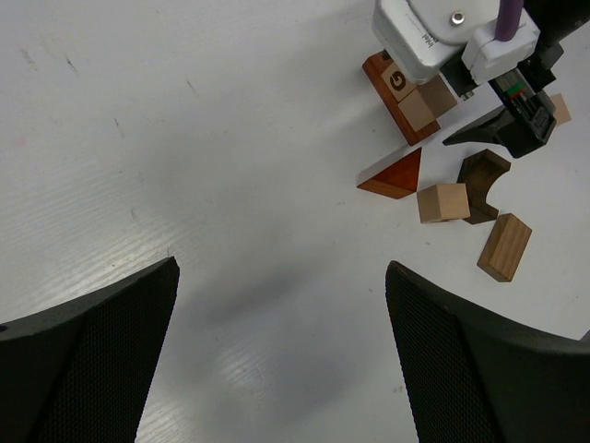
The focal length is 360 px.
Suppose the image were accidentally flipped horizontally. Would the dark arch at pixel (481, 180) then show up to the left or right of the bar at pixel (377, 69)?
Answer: left
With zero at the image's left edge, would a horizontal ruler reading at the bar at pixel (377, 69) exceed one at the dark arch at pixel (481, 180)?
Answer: no
